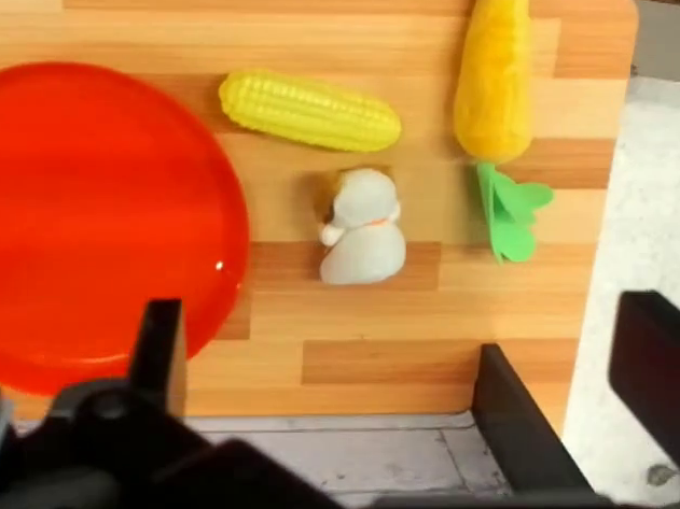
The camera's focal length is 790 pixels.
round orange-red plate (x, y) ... (66,224)
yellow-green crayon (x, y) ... not in the image
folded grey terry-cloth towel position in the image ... not in this picture
